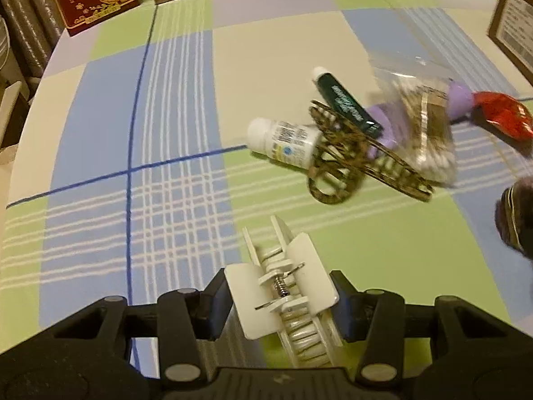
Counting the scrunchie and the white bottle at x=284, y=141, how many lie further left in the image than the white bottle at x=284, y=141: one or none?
none
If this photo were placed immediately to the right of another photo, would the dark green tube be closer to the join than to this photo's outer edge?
no
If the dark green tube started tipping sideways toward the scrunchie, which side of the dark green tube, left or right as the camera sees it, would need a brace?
right
